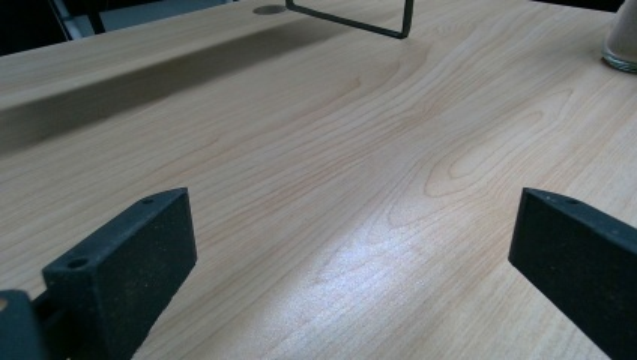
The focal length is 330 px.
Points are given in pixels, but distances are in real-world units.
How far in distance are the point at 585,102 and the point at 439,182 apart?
0.361 ft

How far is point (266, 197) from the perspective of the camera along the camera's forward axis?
13.1cm

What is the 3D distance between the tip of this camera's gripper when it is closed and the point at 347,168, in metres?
0.031

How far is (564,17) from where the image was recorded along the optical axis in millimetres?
275

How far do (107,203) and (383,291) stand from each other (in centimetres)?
11.4

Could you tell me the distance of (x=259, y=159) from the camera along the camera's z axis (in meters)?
0.149

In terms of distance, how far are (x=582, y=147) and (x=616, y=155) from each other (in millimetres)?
13

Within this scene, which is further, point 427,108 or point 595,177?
point 427,108

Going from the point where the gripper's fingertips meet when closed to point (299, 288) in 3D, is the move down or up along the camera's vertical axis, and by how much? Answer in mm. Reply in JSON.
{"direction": "down", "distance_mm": 26}

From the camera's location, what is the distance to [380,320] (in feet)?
0.303

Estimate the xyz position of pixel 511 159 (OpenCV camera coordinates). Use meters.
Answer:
(0.084, -0.009, 0.142)

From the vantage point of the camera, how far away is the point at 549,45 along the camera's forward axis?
23.2 centimetres

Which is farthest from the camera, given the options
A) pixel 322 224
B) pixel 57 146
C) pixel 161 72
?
pixel 161 72

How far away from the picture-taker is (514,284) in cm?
9.9

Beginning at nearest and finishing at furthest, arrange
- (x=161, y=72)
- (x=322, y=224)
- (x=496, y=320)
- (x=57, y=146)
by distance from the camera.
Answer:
(x=496, y=320) → (x=322, y=224) → (x=57, y=146) → (x=161, y=72)

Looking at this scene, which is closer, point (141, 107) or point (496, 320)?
point (496, 320)

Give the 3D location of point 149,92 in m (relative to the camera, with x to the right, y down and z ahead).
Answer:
(-0.105, -0.055, 0.202)

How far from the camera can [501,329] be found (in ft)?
0.293

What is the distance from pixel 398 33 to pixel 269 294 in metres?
0.229

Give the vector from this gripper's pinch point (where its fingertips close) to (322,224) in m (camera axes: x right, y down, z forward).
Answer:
(-0.008, 0.008, 0.006)

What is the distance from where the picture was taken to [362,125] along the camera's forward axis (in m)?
0.166

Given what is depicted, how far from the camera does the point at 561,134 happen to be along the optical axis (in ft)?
0.506

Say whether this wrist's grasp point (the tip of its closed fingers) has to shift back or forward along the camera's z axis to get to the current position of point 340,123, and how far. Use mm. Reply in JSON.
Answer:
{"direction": "forward", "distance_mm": 54}

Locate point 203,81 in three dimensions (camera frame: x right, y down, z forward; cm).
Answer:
(-7.4, -6.4, 21.0)

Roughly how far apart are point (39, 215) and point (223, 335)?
0.317 ft

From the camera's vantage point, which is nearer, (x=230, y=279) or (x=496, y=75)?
(x=230, y=279)

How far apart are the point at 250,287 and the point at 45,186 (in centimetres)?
10.9
